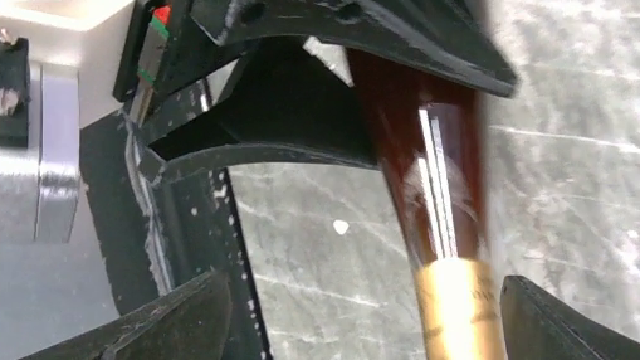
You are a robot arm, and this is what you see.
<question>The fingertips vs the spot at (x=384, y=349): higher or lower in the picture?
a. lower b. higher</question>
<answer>b.</answer>
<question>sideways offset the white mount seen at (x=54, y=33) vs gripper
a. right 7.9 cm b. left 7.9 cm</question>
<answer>b.</answer>
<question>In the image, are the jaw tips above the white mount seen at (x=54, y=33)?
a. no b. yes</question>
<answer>a.</answer>
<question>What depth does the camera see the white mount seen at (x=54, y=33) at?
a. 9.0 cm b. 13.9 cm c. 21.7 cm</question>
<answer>b.</answer>
